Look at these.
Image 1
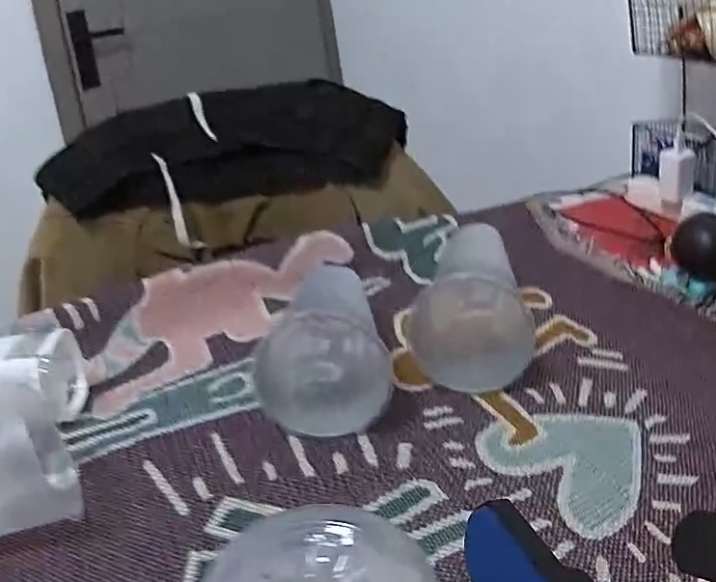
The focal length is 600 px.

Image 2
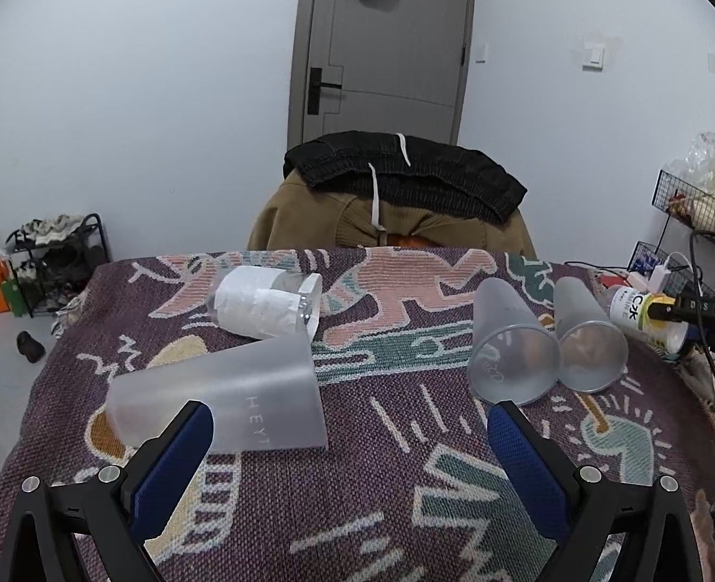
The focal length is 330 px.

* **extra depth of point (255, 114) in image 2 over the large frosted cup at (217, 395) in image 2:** 1.14 metres
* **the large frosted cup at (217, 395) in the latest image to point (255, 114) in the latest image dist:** 1.49 metres
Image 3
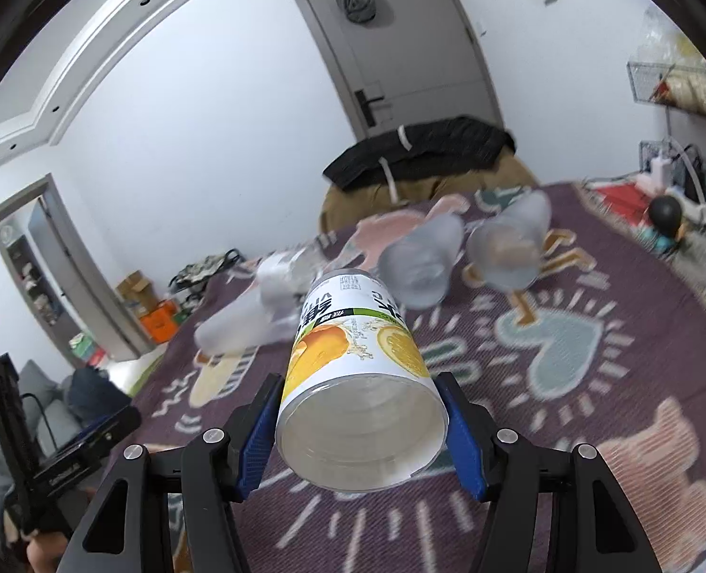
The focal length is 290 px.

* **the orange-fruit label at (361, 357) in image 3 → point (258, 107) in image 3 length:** 1.83 metres
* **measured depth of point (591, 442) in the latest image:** 0.13 metres
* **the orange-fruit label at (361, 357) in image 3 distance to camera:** 0.09 metres
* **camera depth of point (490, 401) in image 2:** 0.27 metres
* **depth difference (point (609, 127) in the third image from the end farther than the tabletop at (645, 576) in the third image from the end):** 0.74 metres
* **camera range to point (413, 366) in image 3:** 0.09 metres
